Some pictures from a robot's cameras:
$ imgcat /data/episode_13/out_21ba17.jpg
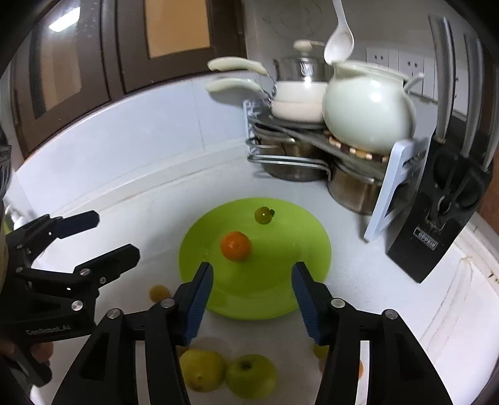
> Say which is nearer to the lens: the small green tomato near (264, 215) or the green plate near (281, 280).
green plate
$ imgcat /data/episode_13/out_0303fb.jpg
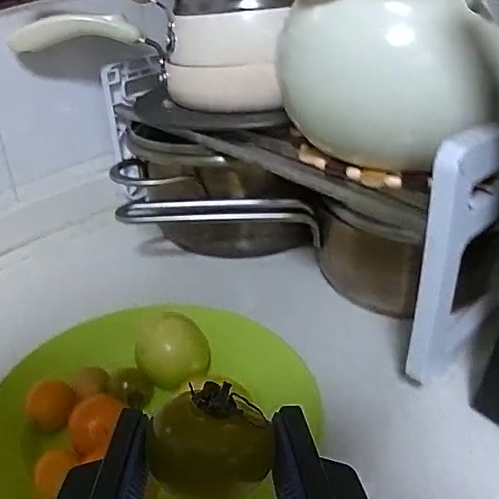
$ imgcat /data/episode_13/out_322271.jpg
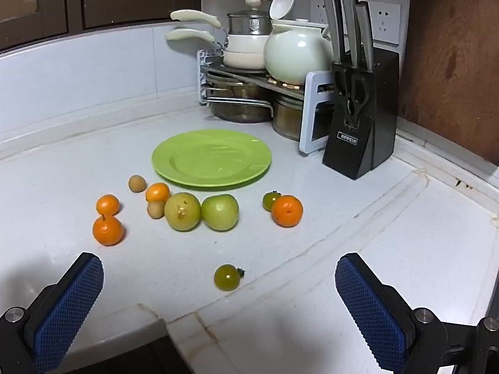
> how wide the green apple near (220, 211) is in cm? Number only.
4.8
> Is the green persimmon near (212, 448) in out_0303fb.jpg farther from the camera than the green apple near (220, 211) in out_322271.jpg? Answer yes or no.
No
